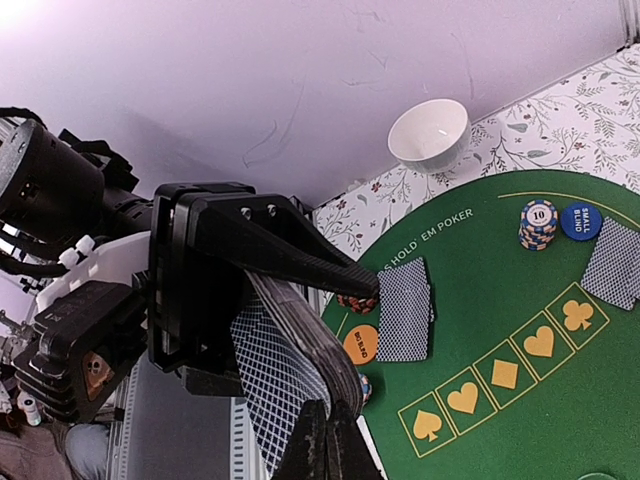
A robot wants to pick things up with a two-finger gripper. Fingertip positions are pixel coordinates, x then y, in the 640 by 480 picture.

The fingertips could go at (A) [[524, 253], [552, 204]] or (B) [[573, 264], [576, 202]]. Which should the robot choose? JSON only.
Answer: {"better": "A", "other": "misses"}

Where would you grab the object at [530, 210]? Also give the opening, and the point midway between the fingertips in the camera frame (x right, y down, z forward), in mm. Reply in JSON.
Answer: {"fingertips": [[510, 233], [567, 224]], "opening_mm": 67, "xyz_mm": [234, -9, 316]}

